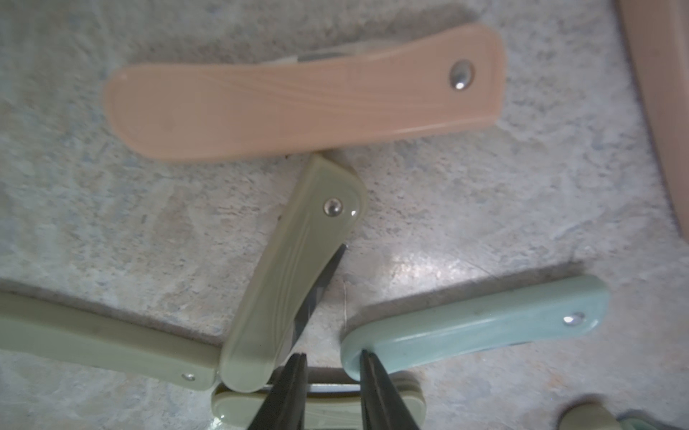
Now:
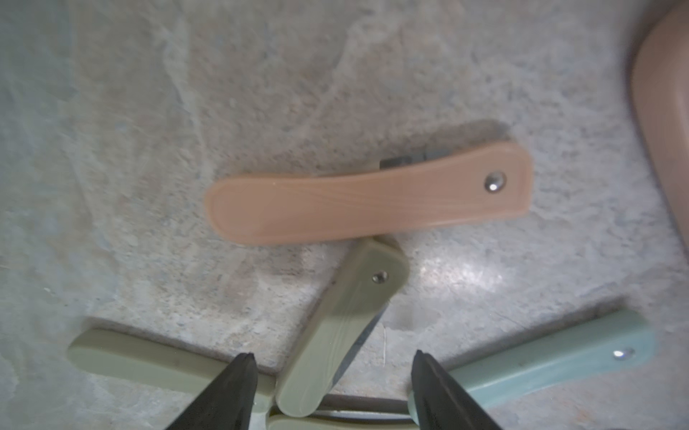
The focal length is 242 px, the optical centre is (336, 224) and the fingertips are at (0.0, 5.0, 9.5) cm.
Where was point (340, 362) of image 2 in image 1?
[290, 324]
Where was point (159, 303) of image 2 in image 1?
[72, 255]
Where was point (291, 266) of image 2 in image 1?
[231, 203]
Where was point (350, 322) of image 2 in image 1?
[298, 271]
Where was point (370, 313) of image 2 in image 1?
[322, 259]
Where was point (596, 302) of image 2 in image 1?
[571, 246]
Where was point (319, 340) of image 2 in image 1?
[263, 296]
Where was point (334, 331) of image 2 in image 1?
[279, 283]
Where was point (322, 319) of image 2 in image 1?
[265, 267]
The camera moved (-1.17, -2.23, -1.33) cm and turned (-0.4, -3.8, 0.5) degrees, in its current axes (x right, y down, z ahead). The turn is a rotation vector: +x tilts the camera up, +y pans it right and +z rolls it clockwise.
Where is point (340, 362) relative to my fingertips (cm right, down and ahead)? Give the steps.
In image 1: (290, 324)
Lens distortion: small
Corrected for the turn = (290, 324) rotated by (0.4, 3.8, -0.5) degrees = (307, 321)
Shift in y = 321 - 362 = -41 px
Pixels from centre = 321 - 224 = 97 px
Depth = (focal length * move down - pixels from centre * move ahead) / shift = (242 * (-2.23) - 97 * (-1.33)) / (-41) = (-539.66 - (-129.01)) / (-41) = -410.65 / (-41) = 10.0 cm
Right of the camera ≈ 0.2 cm
Down from the camera ≈ 5.3 cm
From the fingertips = (right, down, depth) - fingertips = (0.2, 5.3, 10.0) - (0.0, 5.0, 9.5) = (0.2, 0.3, 0.5) cm
Between the fingers? yes
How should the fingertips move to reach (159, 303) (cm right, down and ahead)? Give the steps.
In image 1: (72, 255)
Lens distortion: small
Corrected for the turn = (72, 255) rotated by (0.4, 3.8, -0.5) degrees = (105, 253)
Shift in x = 105 - 159 = -54 px
Pixels from centre = 105 - 336 = -231 px
Depth = (focal length * move right - pixels from centre * move ahead) / shift = (242 * (-1.17) - (-231) * (-1.33)) / (-54) = (-283.14 - 307.23) / (-54) = -590.37 / (-54) = 10.9 cm
Right of the camera ≈ -8.0 cm
Down from the camera ≈ 3.3 cm
From the fingertips = (right, down, depth) - fingertips = (-8.0, 3.3, 10.9) - (0.0, 5.0, 9.5) = (-8.0, -1.7, 1.4) cm
Between the fingers? no
